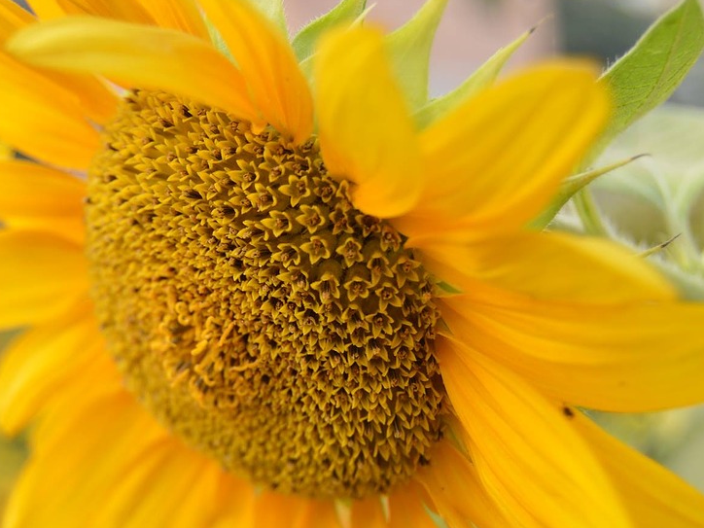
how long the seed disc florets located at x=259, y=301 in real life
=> Estimated 11.2 cm.
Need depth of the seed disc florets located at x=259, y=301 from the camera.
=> Approximately 43.3 cm.
